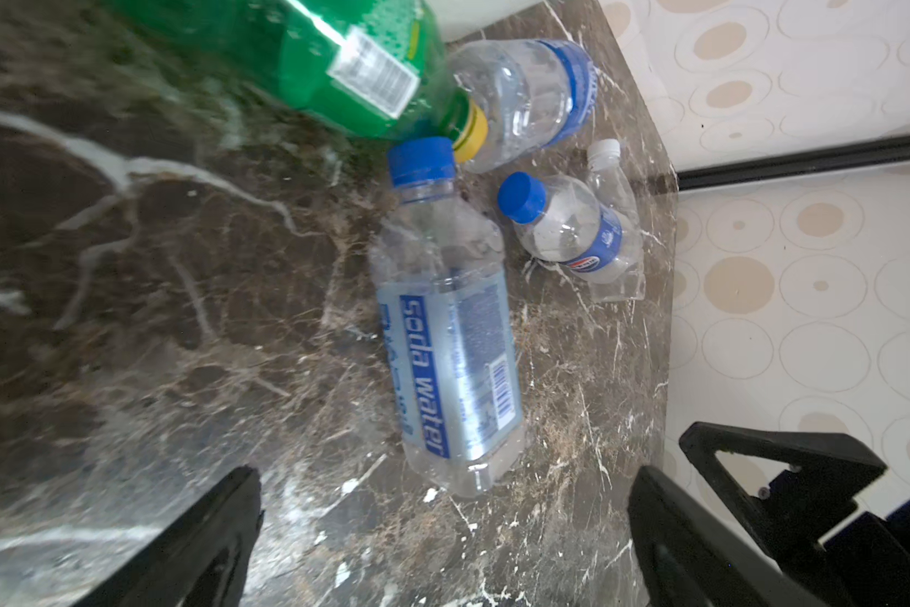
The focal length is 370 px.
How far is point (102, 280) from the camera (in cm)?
11.8
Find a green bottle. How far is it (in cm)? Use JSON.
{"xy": [317, 20], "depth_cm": 11.4}
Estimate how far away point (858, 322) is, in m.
0.582
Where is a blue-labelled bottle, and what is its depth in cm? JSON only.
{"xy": [438, 275], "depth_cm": 16.3}
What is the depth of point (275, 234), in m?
0.159
